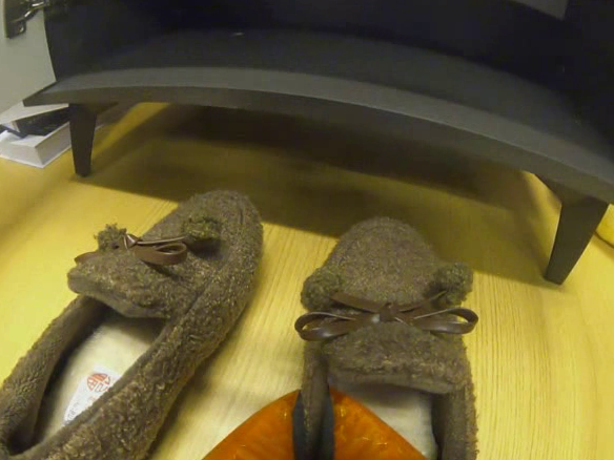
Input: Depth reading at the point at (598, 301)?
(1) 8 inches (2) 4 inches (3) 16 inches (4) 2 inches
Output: (1) 8 inches
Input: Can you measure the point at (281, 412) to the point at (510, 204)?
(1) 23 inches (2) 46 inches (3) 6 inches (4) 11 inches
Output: (4) 11 inches
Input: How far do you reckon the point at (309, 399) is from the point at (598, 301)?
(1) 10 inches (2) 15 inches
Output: (1) 10 inches
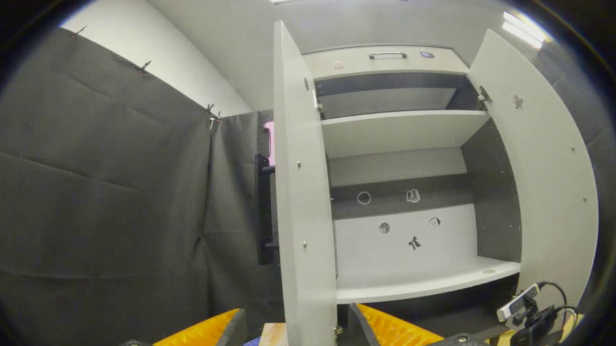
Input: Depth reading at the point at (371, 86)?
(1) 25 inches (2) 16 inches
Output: (1) 25 inches
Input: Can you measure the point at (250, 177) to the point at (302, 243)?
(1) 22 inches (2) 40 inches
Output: (2) 40 inches
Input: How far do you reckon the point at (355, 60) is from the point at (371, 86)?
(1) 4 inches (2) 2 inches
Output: (1) 4 inches
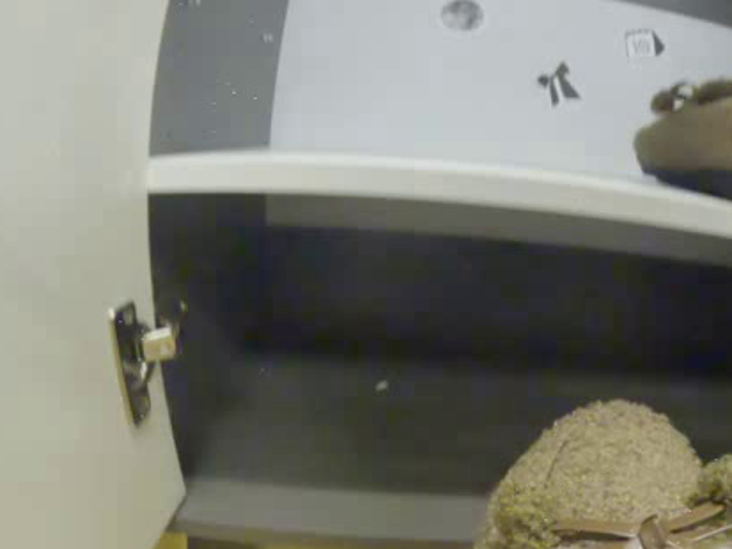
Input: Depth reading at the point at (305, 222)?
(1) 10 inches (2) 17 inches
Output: (2) 17 inches
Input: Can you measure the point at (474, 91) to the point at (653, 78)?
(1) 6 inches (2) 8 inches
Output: (1) 6 inches
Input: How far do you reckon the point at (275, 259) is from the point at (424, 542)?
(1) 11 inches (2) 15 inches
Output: (1) 11 inches
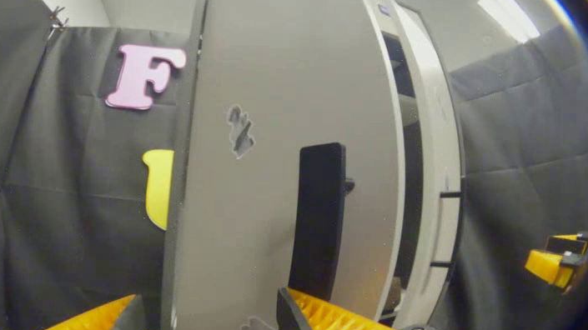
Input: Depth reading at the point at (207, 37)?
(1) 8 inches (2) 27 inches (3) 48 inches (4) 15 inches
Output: (4) 15 inches
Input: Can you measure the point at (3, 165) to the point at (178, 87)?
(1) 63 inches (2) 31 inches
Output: (2) 31 inches
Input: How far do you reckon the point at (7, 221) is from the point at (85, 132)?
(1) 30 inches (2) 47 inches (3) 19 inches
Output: (3) 19 inches
